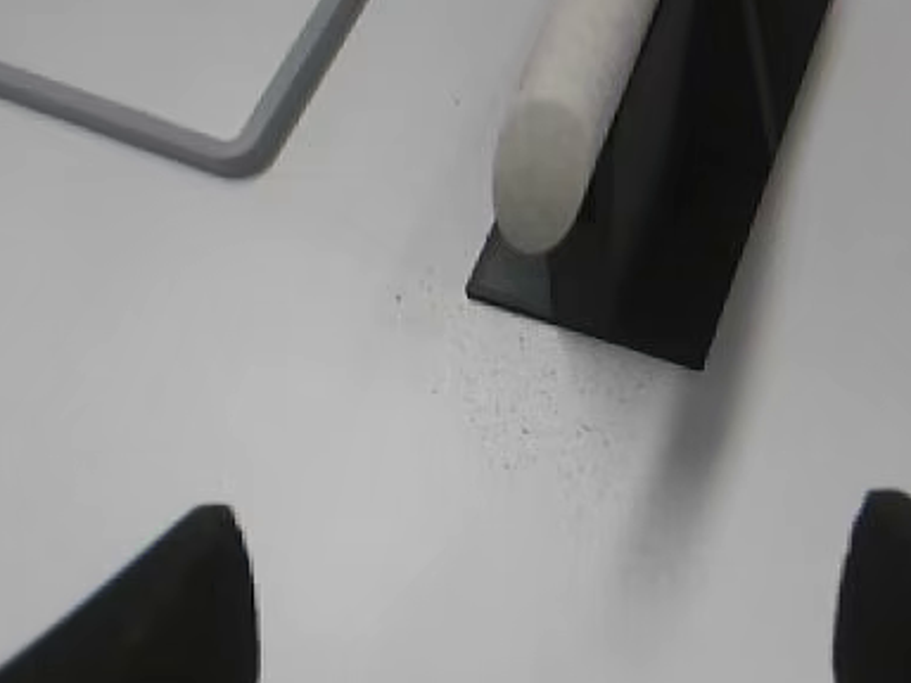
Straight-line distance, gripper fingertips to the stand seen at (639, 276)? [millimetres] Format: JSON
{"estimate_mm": 245}

